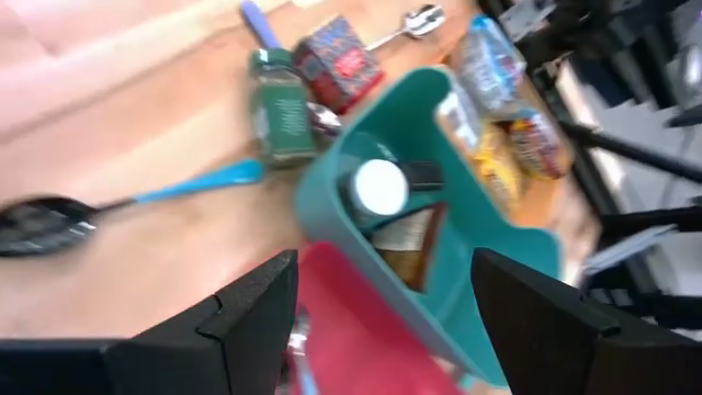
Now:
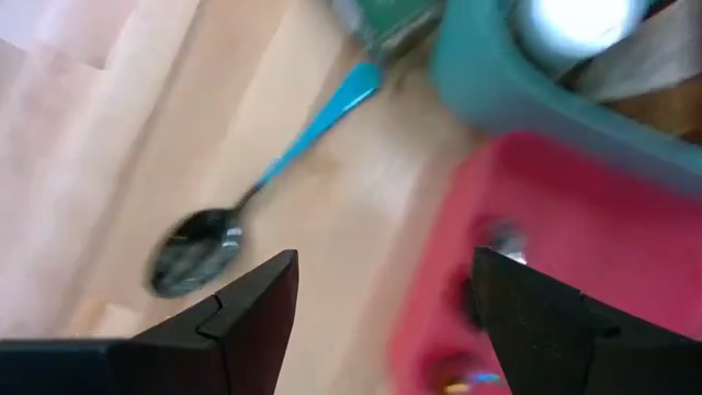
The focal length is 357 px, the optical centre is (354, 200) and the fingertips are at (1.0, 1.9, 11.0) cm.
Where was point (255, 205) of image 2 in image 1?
[115, 215]
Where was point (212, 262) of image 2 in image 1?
[58, 239]
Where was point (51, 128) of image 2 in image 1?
out of view
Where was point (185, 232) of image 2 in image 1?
[47, 204]
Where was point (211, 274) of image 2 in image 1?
[50, 249]
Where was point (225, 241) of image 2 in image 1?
[74, 229]
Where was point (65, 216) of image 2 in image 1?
out of view
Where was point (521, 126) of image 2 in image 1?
[333, 241]
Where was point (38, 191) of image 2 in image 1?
out of view
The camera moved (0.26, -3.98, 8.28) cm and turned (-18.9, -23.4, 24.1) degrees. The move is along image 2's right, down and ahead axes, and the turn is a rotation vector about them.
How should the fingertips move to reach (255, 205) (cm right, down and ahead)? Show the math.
In image 1: (115, 215)
Lens distortion: small
Corrected for the turn = (115, 215) rotated by (18.9, 23.4, -24.1) degrees = (285, 159)
Shift in y = 159 - 205 = -46 px
Pixels from centre = 159 - 200 = -41 px
Depth = (focal length * move down - pixels from centre * move ahead) / shift = (357 * (-3.98) - (-41) * 8.28) / (-46) = (-1420.86 - (-339.48)) / (-46) = -1081.38 / (-46) = 23.5 cm
Right of the camera = (x - centre x) * depth / focal length = (255 - 354) * 23.5 / 357 = -6.5 cm
Down from the camera = (y - centre y) * depth / focal length = (205 - 200) * 23.5 / 357 = 0.3 cm
From the fingertips = (right, down, depth) - fingertips = (-6.5, 0.3, 23.5) - (1.0, 1.9, 11.0) = (-7.5, -1.6, 12.5) cm
If I closed now, would that point be between the fingertips? no
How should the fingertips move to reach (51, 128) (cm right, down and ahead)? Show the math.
In image 1: out of view, so can't triangulate
Estimated depth ≈ 22.3 cm
Right of the camera ≈ -19.2 cm
Down from the camera ≈ -4.6 cm
From the fingertips = (right, down, depth) - fingertips = (-19.2, -4.6, 22.3) - (1.0, 1.9, 11.0) = (-20.2, -6.5, 11.3) cm
If I closed now, would that point be between the fingertips? no
